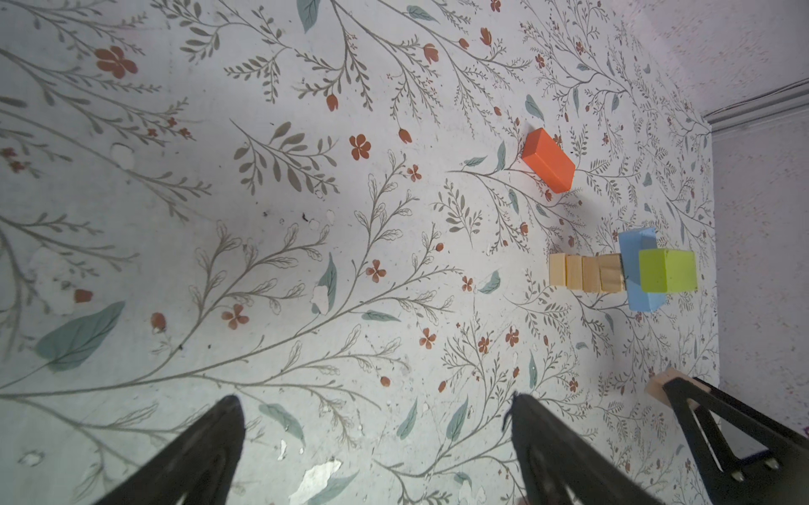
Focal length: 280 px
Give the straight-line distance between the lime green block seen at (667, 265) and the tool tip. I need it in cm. 23.2 cm
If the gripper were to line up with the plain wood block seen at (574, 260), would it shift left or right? right
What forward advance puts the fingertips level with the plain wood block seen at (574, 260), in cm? 16.8 cm
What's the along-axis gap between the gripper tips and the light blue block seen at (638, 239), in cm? 13.8 cm
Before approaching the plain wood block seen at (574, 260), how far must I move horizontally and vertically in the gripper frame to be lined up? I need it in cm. right by 18.2 cm / down by 3.9 cm
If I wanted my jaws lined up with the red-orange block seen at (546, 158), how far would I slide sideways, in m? right by 0.159 m
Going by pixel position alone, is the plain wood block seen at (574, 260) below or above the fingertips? above
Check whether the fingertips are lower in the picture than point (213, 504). no
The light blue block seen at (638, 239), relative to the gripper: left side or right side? right
